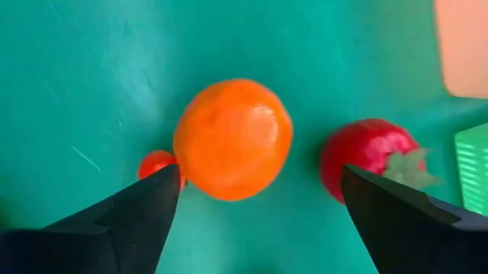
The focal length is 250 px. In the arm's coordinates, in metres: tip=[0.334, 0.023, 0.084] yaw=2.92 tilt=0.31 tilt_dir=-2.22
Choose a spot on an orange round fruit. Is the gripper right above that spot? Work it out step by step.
Orange round fruit: pixel (234, 132)
Going straight down, the gripper lands at: (255, 165)
Gap right in the picture ≈ -0.011 m
Gap up in the picture ≈ 0.018 m
Picture right, in the arm's axes = (cos(yaw), sin(yaw)) = (cos(2.92), sin(2.92)) = (-0.976, 0.220)
Picture up, in the arm's axes = (-sin(yaw), cos(yaw)) = (-0.220, -0.976)
Move = gap right × picture right + gap up × picture up = -0.011 × (-0.976, 0.220) + 0.018 × (-0.220, -0.976) = (0.007, -0.020) m
Target = tip + move = (0.334, 0.023) + (0.007, -0.020) = (0.341, 0.003) m
Length of the move = √(0.007² + (-0.020)²) = 0.021 m
Lined up (within 0.02 m)? 0.021 ≥ 0.02, so no
